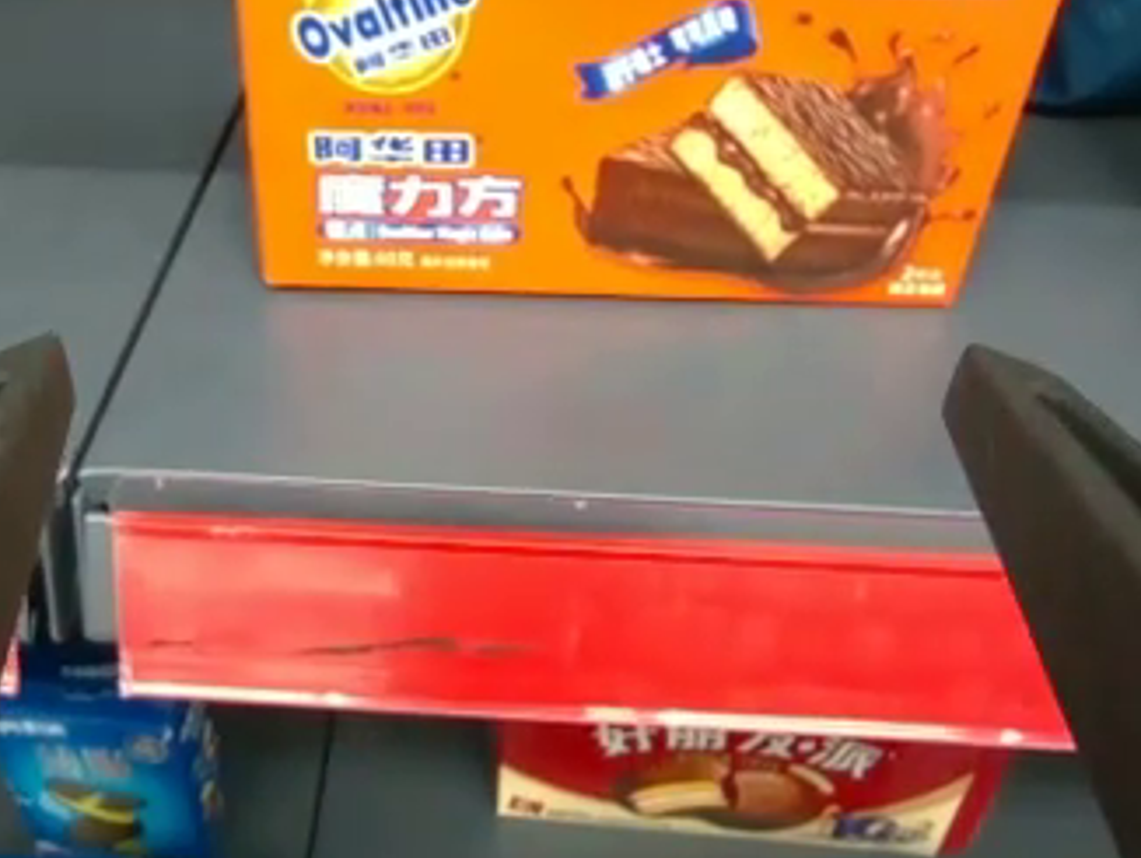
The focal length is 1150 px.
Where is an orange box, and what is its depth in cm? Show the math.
Position in the image: (638, 57)
Edges: (241, 51), (1032, 74)
Span in pixels = sqrt((1032 - 241)**2 + (74 - 51)**2) = 791 px
True span ~ 18.3 cm
Distance from the camera = focal length * true span / span in pixels = 1150 * 18.3 / 791 = 26.6 cm
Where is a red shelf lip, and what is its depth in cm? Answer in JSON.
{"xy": [295, 611], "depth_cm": 24.5}
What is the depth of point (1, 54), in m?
0.41
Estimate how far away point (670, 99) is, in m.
0.27
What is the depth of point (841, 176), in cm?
28.6
